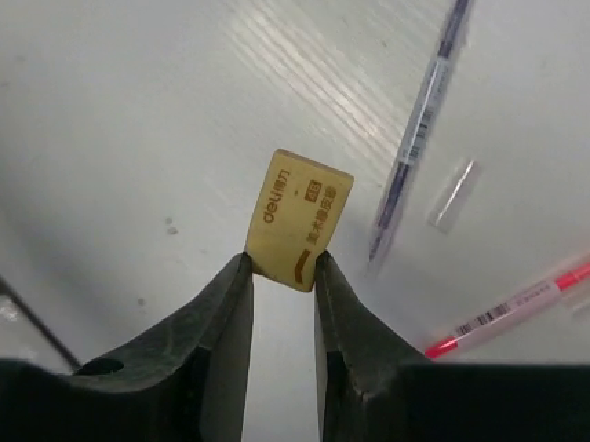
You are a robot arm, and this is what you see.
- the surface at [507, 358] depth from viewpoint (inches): 9
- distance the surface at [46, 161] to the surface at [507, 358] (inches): 9
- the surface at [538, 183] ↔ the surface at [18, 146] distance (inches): 10
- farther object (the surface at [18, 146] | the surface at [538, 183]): surface at [18, 146]
